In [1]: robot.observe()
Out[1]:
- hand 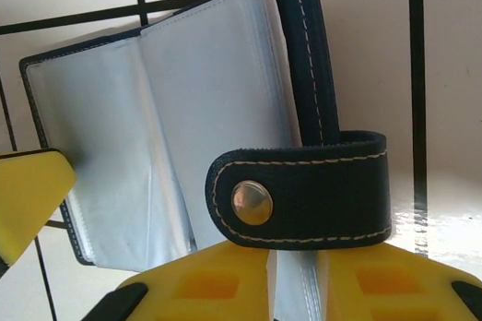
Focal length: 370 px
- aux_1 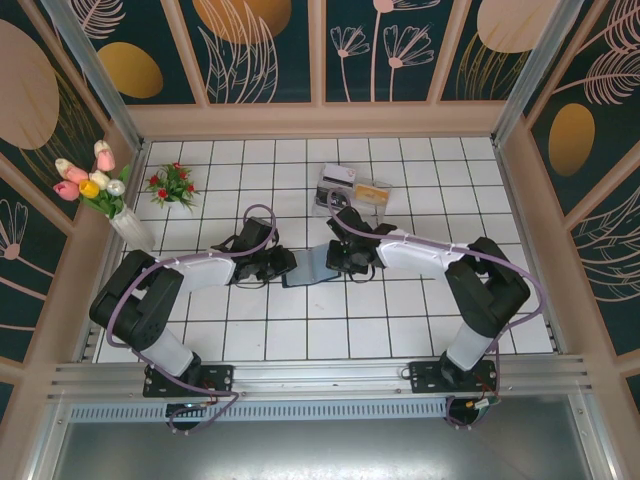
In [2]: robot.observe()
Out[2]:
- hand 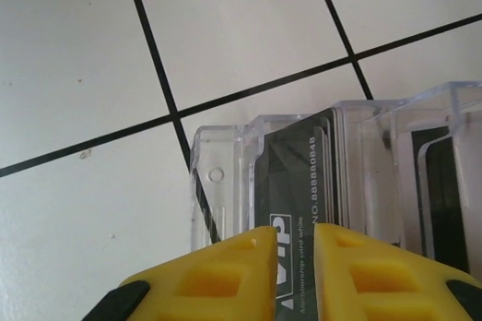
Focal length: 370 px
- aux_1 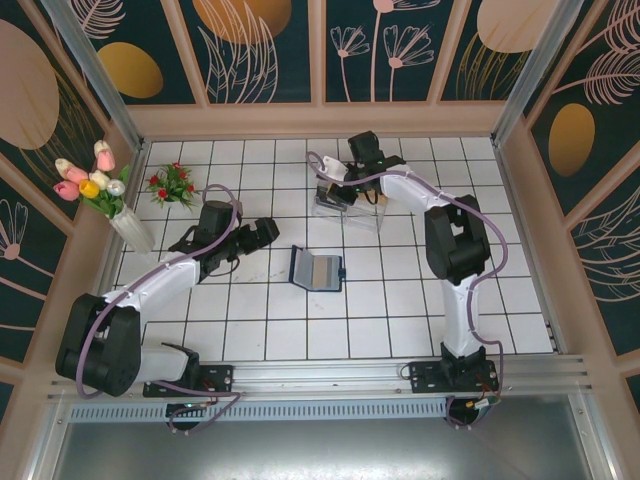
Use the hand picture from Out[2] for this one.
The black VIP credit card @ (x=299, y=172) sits three centimetres from the gripper's fingertips.
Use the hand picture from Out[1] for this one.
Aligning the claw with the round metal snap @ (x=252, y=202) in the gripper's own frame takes one centimetre left and three centimetres up.
